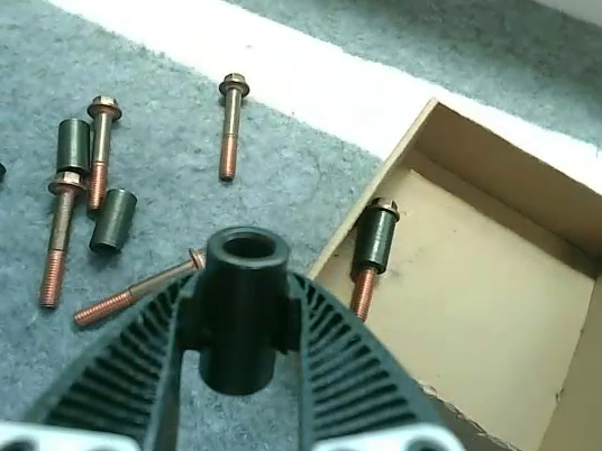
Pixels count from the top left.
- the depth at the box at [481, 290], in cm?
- about 29.6 cm
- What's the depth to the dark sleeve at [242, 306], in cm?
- about 10.7 cm
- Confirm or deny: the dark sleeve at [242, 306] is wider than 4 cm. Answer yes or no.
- no
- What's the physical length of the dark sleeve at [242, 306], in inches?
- about 1.5 in
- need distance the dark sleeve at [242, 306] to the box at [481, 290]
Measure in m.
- about 0.232 m
